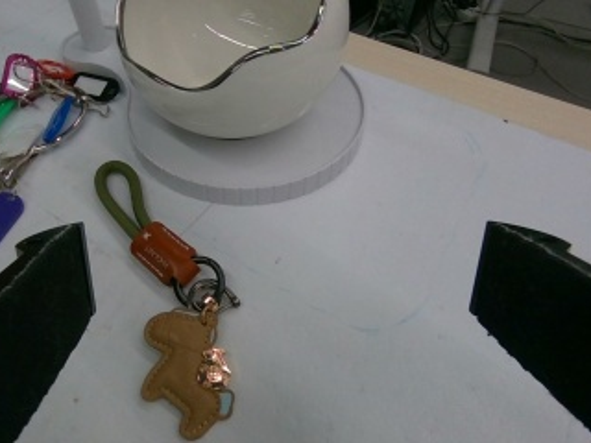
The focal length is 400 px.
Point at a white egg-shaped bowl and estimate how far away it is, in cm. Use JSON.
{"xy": [272, 61], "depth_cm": 18.8}
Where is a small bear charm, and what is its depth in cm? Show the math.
Pixel: (187, 379)
Edge pixels: (145, 383), (226, 365)
Size in pixels = √((226 − 145)² + (383 − 365)²) = 83 px
True size ≈ 3.8 cm
Distance = focal length × true size ÷ size in pixels = 400 × 3.8 ÷ 83 = 18.3 cm
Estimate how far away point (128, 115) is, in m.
0.280
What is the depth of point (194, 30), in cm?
27.1
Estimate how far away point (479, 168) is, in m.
0.259
